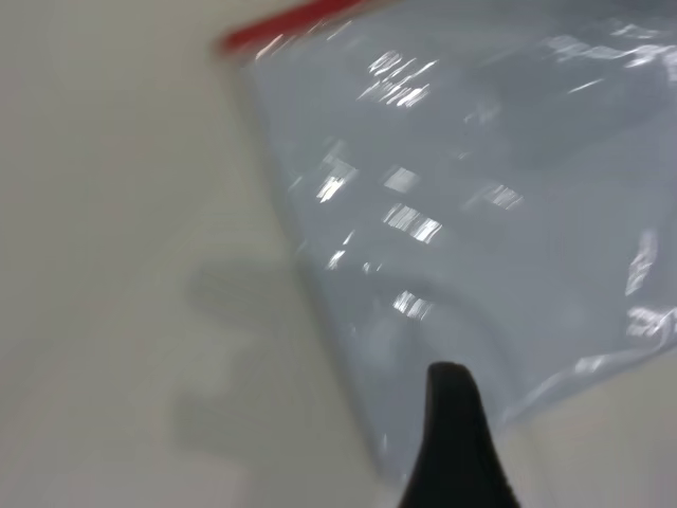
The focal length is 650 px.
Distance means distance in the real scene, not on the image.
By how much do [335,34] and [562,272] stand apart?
6.99 inches

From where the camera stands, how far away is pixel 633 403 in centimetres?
35.1

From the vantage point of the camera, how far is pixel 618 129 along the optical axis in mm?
362

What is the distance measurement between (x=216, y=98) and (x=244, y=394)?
0.510 ft

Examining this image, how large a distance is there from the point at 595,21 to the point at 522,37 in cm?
4.3

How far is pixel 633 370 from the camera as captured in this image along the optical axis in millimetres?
352

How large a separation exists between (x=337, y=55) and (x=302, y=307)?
0.450 feet

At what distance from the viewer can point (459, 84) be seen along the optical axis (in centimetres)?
35.6

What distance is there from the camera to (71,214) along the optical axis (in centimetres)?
33.3

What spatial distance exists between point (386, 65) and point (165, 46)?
11.8 centimetres

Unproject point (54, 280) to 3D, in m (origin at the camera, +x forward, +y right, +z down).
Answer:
(0.330, -0.147, 0.010)

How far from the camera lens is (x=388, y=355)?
34.1 centimetres

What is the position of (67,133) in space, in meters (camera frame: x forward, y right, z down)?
(0.336, -0.143, -0.066)

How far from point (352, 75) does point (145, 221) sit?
13.4 cm

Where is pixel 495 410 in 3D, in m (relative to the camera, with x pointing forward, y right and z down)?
(0.344, 0.079, 0.079)

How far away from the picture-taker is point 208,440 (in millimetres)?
330

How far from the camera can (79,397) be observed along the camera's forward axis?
32.7 cm

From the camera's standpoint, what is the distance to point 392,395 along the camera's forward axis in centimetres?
34.0
